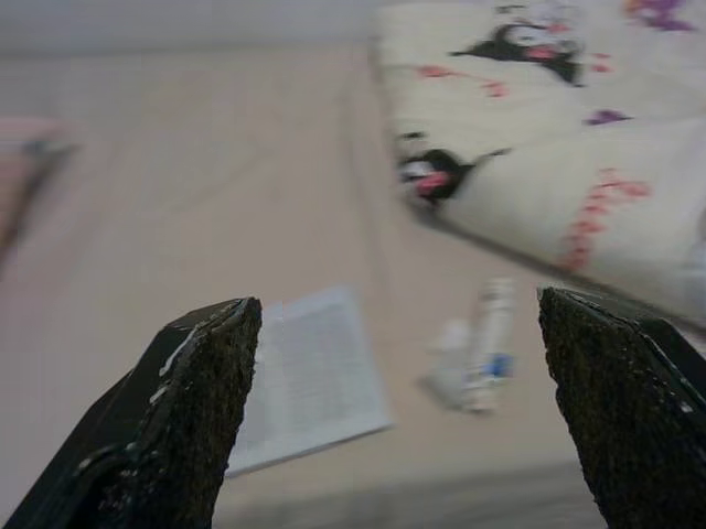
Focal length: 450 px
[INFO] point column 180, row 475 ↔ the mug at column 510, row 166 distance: no mug in this image
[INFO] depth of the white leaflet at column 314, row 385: 43 centimetres
